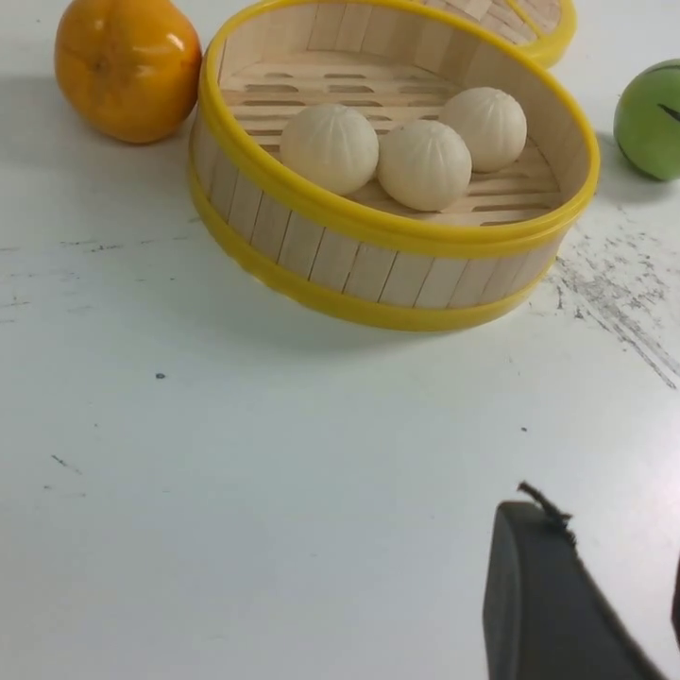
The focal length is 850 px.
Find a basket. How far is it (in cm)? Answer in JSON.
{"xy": [378, 231], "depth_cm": 38.7}
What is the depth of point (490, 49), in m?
0.509
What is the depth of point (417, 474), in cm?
38.6
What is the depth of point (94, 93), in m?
0.455
